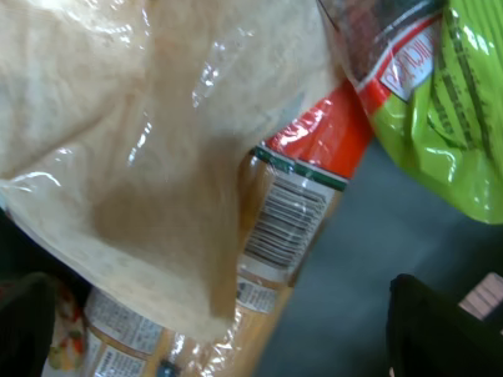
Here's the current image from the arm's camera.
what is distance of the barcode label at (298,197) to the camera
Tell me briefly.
Roughly 16.4 centimeters from the viewpoint.
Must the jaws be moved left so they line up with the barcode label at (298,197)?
No
